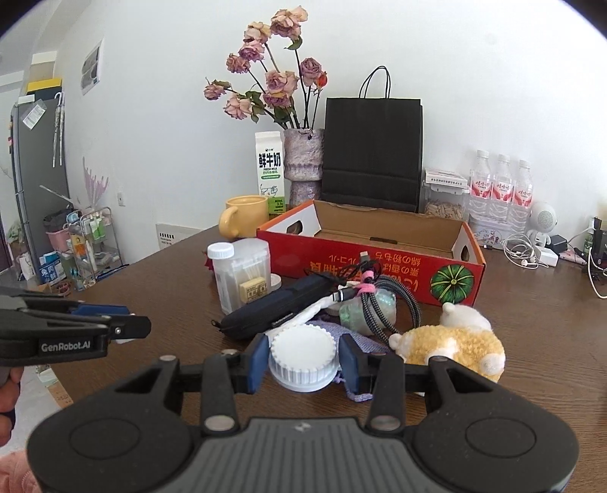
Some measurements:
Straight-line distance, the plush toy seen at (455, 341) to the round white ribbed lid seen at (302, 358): 14.4 cm.
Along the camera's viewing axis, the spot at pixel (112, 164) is 135.2 cm out.
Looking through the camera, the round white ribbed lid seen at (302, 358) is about 13.0 cm away.
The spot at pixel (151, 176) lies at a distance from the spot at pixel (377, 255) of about 129.8 cm.
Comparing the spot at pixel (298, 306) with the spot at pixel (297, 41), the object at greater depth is the spot at pixel (297, 41).
